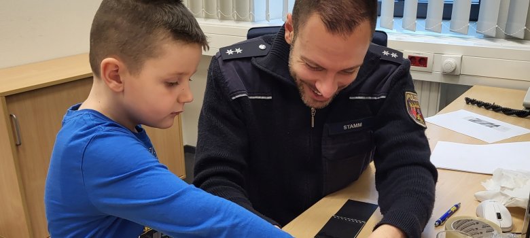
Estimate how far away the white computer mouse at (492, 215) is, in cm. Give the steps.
Endpoints: (477, 206), (512, 227)
Real span ~ 9.6 cm
Apparent span = sqrt((512 - 477)**2 + (227 - 206)**2) = 41 px
Focal length ~ 460 px
Depth = focal length * real span / apparent span = 460 * 9.6 / 41 = 107.7 cm
